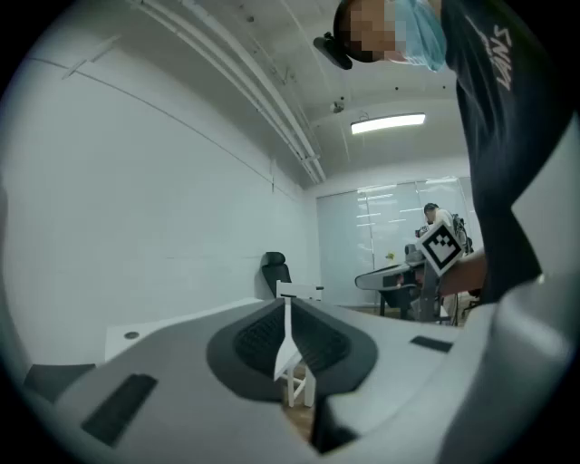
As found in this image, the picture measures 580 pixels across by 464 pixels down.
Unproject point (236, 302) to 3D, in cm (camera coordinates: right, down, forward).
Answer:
(-36.7, 49.5, 86.1)

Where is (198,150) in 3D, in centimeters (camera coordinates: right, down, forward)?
(-79.9, -71.7, 97.5)

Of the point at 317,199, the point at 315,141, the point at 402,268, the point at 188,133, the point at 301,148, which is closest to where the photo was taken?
the point at 402,268

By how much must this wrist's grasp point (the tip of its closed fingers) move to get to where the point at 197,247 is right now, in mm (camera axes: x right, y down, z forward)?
(-716, 70, 820)

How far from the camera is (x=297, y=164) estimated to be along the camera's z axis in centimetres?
325.2

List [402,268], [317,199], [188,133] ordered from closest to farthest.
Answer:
[402,268], [188,133], [317,199]

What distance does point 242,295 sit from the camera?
1.261m

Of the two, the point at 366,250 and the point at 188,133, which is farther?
the point at 366,250

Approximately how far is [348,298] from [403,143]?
3921 mm

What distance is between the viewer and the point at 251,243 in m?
1.494

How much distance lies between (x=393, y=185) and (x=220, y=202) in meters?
3.289

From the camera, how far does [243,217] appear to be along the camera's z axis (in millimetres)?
1427

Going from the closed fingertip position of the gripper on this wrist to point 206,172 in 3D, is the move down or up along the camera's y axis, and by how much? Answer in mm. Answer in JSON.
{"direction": "up", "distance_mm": 578}

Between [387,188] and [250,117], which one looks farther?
[387,188]

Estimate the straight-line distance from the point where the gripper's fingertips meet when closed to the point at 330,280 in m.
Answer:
2.985

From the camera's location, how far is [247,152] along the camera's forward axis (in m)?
1.588

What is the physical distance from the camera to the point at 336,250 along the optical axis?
9.289 ft

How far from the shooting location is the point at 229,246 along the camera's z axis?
48.13 inches

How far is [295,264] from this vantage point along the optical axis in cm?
243.5

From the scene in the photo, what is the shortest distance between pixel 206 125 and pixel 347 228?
290.9 centimetres

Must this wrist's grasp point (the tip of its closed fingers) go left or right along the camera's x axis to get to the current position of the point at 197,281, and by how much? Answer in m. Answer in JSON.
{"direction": "left", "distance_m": 0.703}

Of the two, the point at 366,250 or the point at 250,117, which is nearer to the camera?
the point at 250,117

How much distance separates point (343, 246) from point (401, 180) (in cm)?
199.8

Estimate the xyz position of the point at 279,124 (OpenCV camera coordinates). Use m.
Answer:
(-0.132, -1.445, 1.560)

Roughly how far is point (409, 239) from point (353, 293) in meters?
1.573

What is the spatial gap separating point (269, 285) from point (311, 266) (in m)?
1.718

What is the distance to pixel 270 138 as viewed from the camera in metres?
2.164
